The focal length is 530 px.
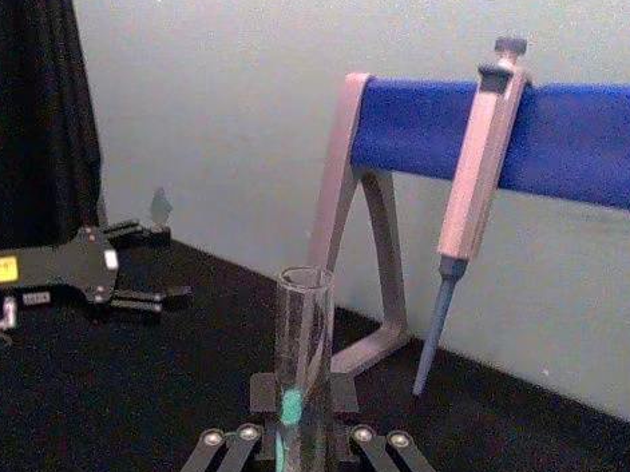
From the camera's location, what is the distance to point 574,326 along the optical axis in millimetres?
465

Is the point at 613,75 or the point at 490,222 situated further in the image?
the point at 490,222

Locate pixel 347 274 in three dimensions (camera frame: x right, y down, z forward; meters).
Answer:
(0.037, 0.046, 0.630)

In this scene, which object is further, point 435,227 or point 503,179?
point 435,227

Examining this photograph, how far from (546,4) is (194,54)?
466 millimetres

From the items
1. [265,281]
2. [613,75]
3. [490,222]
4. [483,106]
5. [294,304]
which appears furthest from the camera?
[265,281]

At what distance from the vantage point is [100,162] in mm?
980

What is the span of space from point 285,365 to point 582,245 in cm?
37.6

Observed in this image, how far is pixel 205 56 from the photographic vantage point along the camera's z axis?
2.309 feet

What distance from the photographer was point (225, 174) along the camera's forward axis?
741mm

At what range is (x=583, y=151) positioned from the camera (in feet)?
1.024

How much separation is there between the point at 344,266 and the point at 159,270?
274 mm

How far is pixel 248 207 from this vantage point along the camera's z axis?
727mm

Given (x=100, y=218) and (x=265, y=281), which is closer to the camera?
(x=265, y=281)

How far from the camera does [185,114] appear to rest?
0.767 meters

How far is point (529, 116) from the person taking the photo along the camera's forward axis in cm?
33.2

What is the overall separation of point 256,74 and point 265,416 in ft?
1.871

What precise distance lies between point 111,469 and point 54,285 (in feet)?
0.460

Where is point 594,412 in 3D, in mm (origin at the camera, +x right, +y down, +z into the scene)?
(232, 147, 457)

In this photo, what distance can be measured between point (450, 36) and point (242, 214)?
37.4 cm

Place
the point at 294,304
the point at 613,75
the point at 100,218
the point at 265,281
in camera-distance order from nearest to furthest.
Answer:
the point at 294,304, the point at 613,75, the point at 265,281, the point at 100,218

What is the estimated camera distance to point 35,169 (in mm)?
961

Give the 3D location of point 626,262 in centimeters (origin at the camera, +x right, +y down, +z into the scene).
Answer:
(24.2, 2.1, 42.6)
